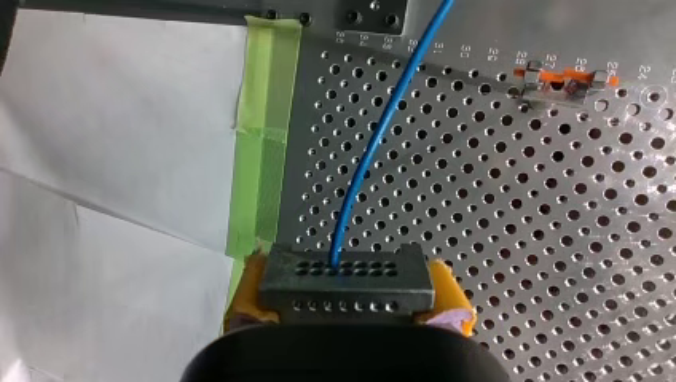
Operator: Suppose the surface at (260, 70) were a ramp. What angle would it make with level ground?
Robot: ~0 degrees.
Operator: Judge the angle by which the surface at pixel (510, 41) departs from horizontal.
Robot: ~0 degrees.
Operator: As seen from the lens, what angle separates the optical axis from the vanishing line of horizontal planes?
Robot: ~69 degrees.
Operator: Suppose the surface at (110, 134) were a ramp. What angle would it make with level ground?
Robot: ~4 degrees.
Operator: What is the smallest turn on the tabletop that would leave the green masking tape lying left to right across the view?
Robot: ~81 degrees.
